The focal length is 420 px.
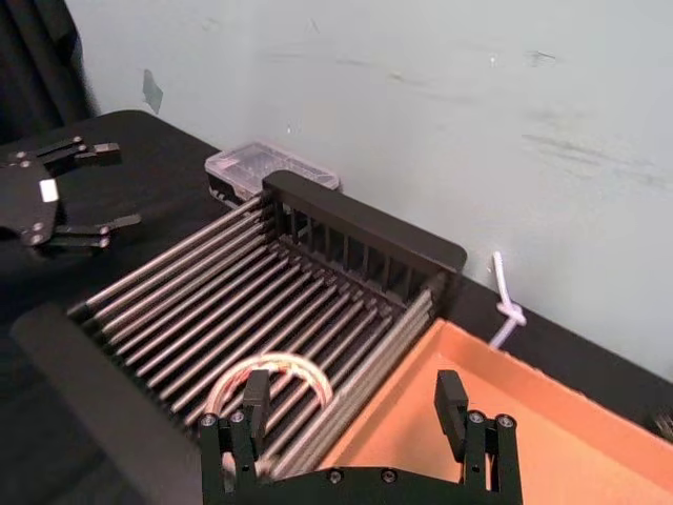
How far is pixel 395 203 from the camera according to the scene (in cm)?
45.9

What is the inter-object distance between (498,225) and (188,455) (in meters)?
0.314

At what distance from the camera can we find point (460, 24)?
318 mm

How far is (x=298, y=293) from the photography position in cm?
41.1

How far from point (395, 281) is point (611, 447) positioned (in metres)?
0.206

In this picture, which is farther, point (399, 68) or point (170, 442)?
point (399, 68)

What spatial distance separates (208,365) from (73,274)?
0.211m

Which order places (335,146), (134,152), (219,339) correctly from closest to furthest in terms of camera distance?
1. (219,339)
2. (335,146)
3. (134,152)

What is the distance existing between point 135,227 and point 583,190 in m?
0.348

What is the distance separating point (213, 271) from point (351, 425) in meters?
0.203

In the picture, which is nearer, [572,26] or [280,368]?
[572,26]

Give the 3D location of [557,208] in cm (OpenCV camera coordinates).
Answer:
(18.0, -4.1, 34.0)

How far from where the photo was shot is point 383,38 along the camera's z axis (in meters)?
0.367

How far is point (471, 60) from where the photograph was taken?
0.326m

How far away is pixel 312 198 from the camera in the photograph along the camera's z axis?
15.15 inches

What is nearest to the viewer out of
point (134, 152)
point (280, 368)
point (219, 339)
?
point (280, 368)

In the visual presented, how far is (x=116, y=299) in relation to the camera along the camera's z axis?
0.324m

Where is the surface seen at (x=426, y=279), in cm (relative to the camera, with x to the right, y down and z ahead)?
(7.3, 1.7, 34.9)

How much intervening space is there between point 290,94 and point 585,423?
43.3 centimetres

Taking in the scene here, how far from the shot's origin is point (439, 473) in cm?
28.5

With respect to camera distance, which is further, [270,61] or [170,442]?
[270,61]

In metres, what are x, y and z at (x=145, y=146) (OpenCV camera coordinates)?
(-0.308, -0.178, 0.654)

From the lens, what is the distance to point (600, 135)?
29.2 centimetres
